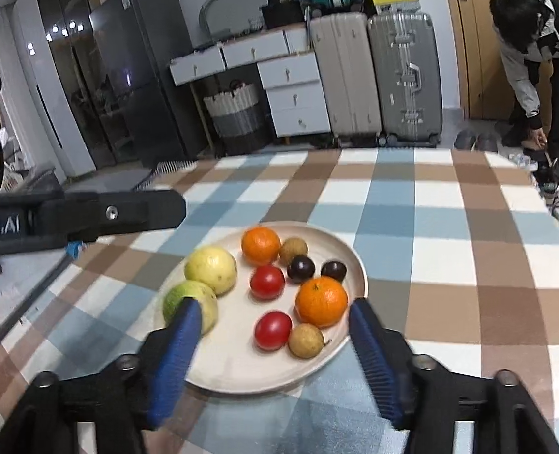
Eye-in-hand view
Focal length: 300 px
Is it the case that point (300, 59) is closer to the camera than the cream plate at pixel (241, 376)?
no
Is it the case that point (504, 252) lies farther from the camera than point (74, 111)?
no
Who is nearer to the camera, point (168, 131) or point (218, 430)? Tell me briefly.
point (218, 430)
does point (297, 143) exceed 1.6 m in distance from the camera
yes
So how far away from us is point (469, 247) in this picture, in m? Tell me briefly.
Estimated at 0.299 m.
